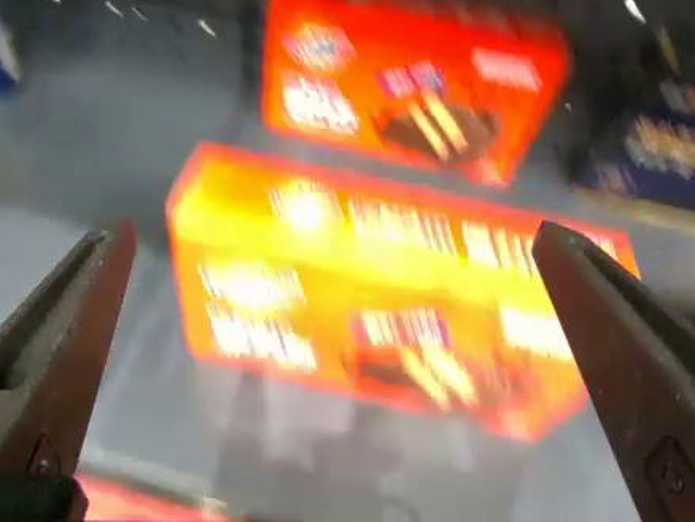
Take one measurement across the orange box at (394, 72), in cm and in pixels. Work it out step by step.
Physical span ≈ 18.4 cm
Opposite edges: (266, 41), (549, 110)
Apparent span = √((549 − 266)² + (110 − 41)²) = 291 px
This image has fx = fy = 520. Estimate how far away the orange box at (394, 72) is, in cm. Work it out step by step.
Distance = focal length × physical span ÷ apparent span = 520 × 18.4 ÷ 291 = 32.9 cm
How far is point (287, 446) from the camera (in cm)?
24.0
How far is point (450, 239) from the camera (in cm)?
20.2
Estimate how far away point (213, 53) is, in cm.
39.7
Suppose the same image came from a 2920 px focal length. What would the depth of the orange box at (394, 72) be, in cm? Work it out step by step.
Distance = focal length × physical span ÷ apparent span = 2920 × 18.4 ÷ 291 = 184.6 cm
